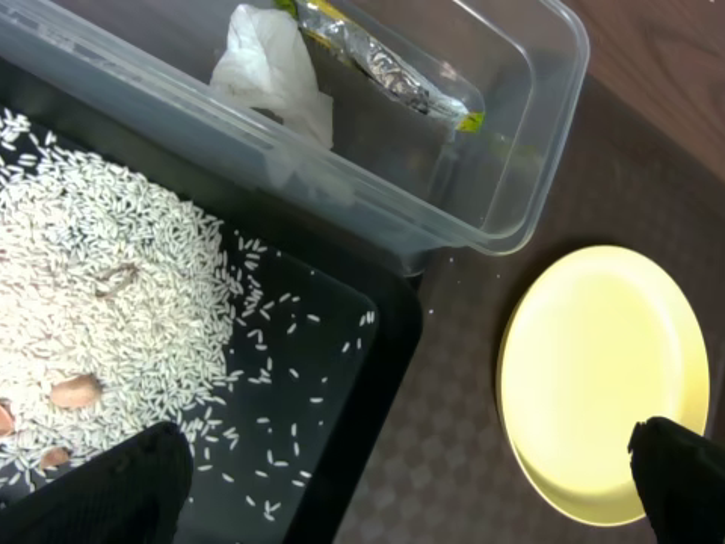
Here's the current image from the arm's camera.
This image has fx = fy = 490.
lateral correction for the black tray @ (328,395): left
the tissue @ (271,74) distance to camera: 25.0 cm
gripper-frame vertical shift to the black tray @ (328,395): down by 10.9 cm
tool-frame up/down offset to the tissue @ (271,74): up by 5.3 cm
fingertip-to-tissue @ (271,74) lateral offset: left by 6.9 cm
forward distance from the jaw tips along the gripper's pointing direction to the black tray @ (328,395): 14.5 cm
